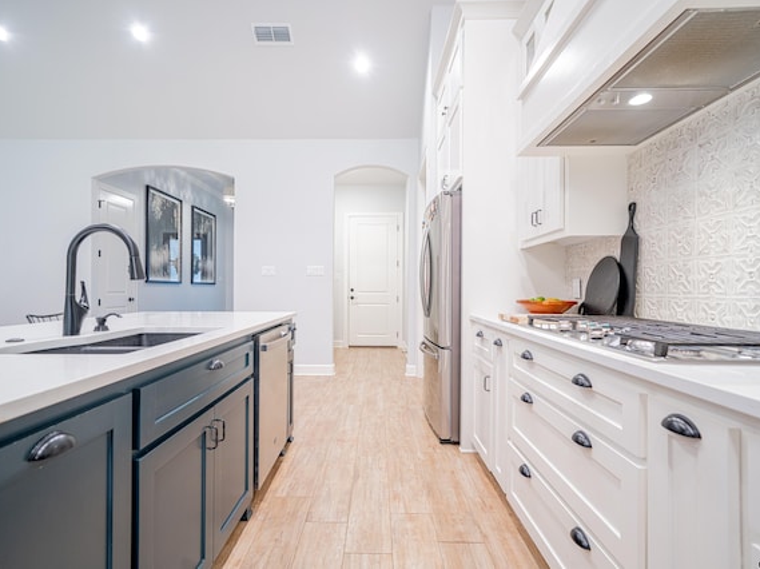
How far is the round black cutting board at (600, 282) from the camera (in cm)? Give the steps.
Endpoints: (613, 256), (595, 315)
Actual size ≈ 31.3 cm
Apparent size = √((613 − 595)² + (315 − 256)²) = 62 px
Focal length ≈ 360 px
Depth = focal length × actual size / apparent size = 360 × 31.3 / 62 = 181.7 cm
